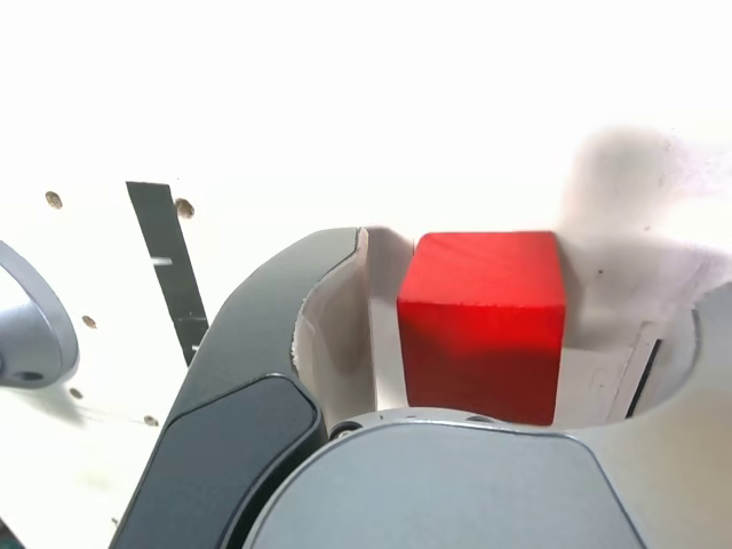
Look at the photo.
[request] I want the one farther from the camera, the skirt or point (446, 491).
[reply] Skirt not found.
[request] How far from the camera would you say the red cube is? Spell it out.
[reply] Eleven centimetres.
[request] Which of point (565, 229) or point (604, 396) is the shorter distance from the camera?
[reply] Point (565, 229).
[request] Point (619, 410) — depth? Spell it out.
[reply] Sixteen centimetres.
